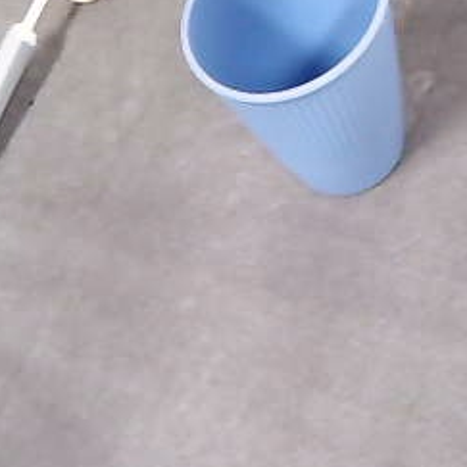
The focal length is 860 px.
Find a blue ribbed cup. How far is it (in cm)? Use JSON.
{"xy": [289, 25], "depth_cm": 39.0}
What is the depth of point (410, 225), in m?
0.396
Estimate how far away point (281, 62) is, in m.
0.405
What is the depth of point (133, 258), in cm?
44.5
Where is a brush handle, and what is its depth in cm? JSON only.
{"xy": [16, 50], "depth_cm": 50.3}
